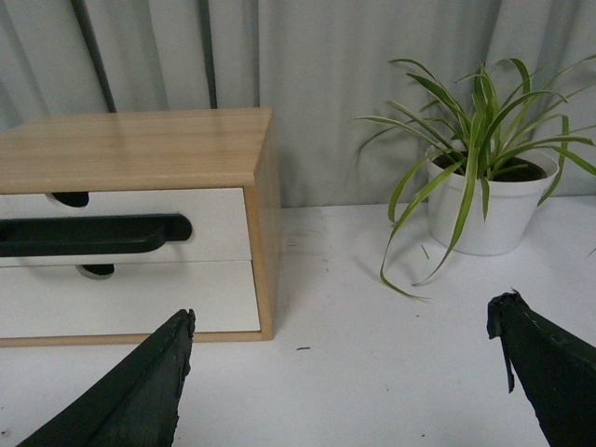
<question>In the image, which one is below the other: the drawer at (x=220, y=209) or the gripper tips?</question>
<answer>The gripper tips appear below the drawer at (x=220, y=209) in the image.</answer>
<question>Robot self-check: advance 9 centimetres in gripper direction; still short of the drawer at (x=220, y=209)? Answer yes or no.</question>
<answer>Yes.</answer>
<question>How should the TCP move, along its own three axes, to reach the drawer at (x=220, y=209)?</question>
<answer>You'd move 8.0 centimetres to the left, 8.6 centimetres down and 22.7 centimetres forward.</answer>
